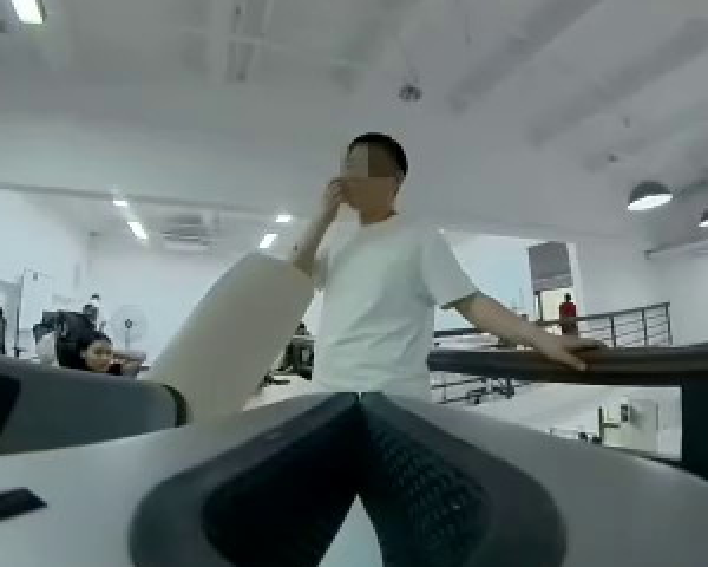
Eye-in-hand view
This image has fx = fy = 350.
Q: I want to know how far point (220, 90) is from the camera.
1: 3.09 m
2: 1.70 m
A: 1
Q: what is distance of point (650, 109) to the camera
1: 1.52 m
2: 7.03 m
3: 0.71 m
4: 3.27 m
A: 4
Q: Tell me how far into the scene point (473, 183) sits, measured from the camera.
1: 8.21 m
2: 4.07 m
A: 2
